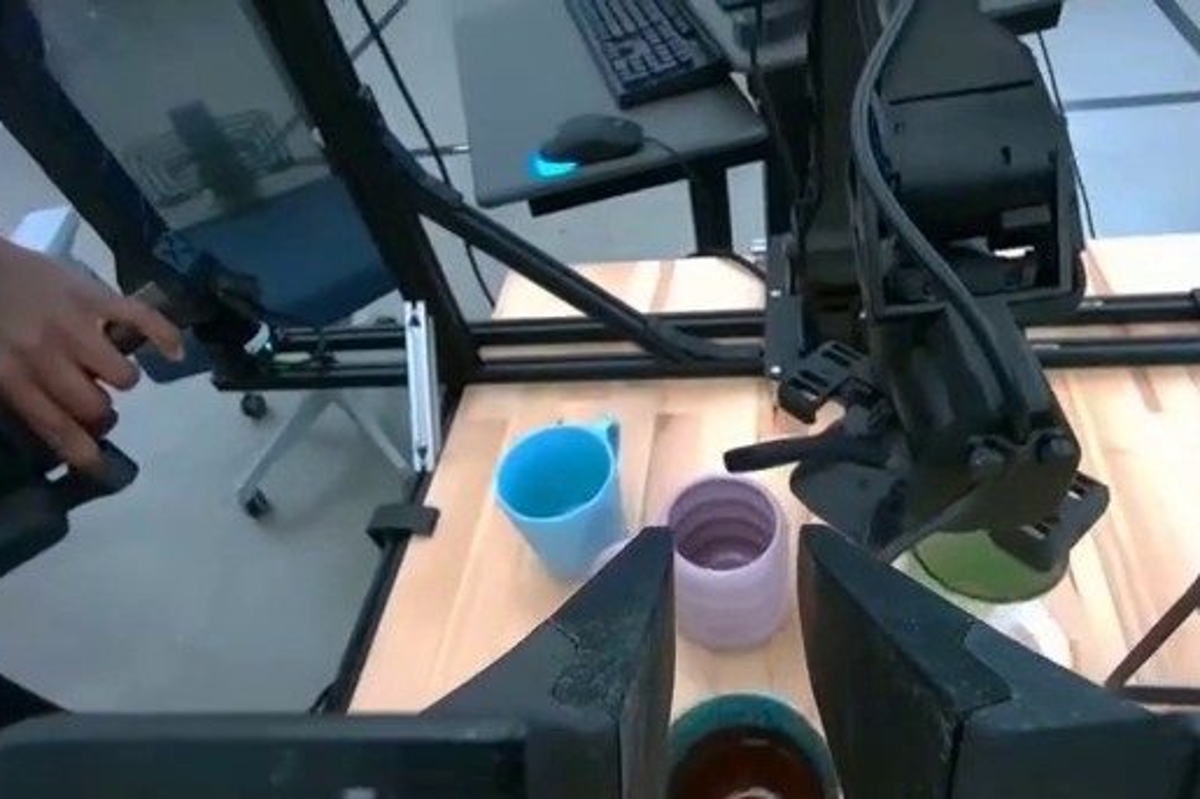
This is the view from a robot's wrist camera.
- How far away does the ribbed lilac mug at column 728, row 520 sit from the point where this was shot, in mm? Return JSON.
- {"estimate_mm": 522}
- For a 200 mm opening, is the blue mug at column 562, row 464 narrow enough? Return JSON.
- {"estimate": true}
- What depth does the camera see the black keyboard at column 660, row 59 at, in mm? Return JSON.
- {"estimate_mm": 993}
